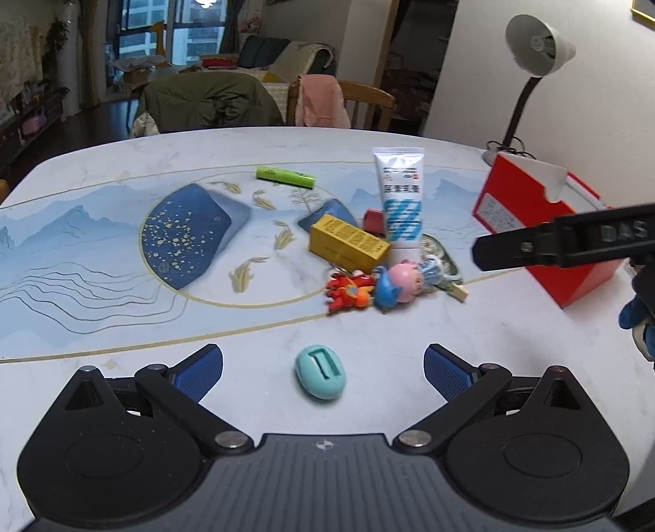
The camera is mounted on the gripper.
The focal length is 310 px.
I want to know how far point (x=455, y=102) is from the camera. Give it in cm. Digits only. 106.8
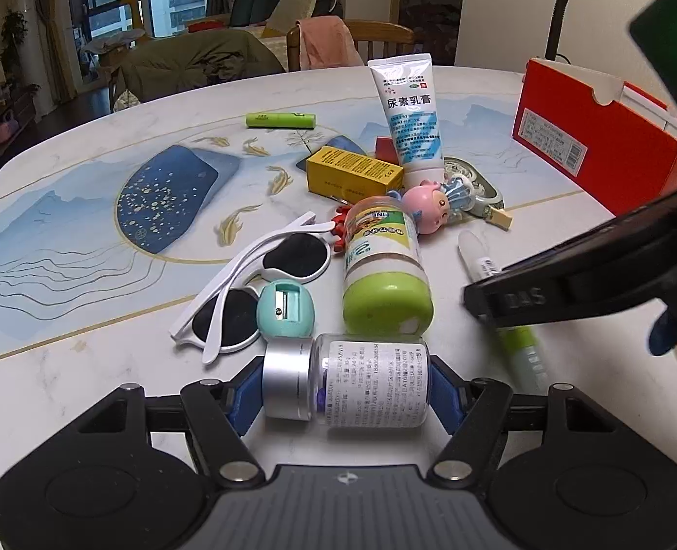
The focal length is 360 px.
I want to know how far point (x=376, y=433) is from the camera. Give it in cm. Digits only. 16.0
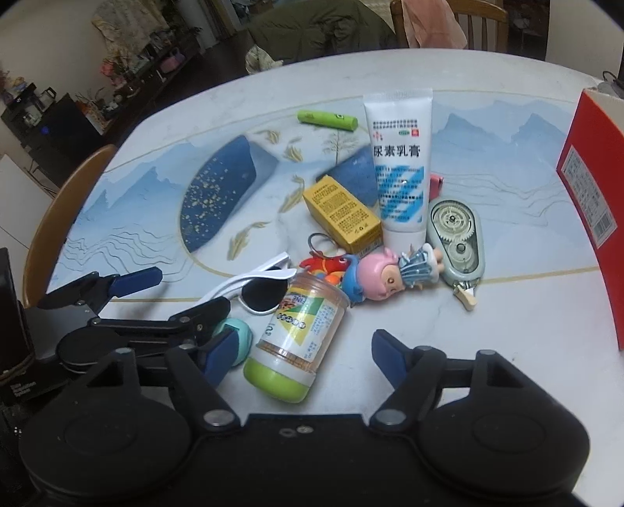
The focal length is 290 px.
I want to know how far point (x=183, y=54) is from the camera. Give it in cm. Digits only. 282.5
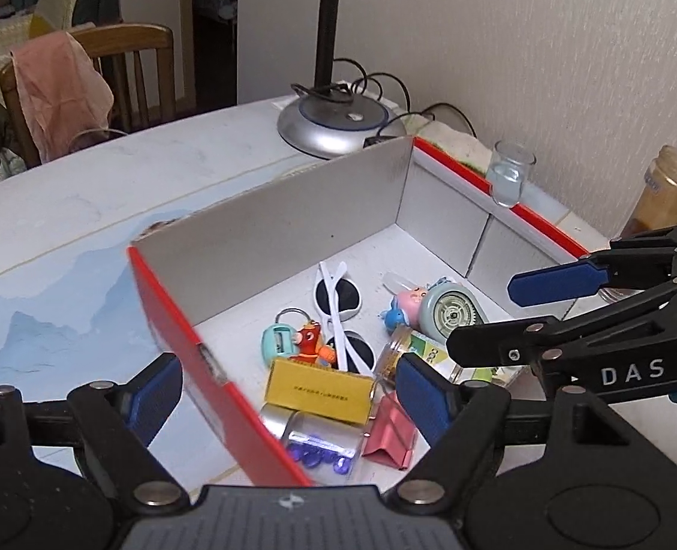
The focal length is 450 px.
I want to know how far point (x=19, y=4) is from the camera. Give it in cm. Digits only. 227.0
